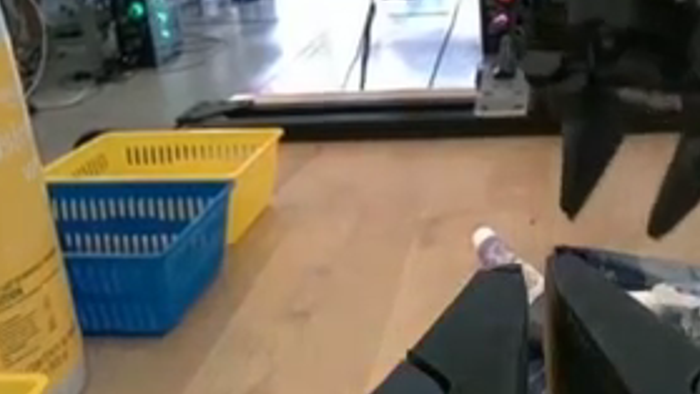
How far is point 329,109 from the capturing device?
2.631 ft

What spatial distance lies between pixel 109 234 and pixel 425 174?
0.241 meters

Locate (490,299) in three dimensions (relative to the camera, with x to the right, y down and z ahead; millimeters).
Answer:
(16, 11, 91)

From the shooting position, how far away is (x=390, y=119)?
2.473 ft

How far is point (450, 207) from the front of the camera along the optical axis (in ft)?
1.957

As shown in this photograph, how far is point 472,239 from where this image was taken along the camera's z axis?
1.784 ft

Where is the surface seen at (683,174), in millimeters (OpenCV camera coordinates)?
(175, -11, 407)

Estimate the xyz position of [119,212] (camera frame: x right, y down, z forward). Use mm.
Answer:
(-154, 9, 576)

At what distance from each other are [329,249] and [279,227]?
5.6 centimetres

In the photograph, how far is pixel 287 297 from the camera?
0.506 m

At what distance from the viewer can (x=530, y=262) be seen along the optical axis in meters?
0.506

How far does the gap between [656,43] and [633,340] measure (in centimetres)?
35.4

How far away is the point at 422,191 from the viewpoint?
62.7cm

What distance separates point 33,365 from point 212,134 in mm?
288

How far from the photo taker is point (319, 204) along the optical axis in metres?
0.630

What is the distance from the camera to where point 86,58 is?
3.929 metres

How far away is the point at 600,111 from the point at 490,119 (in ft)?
0.901
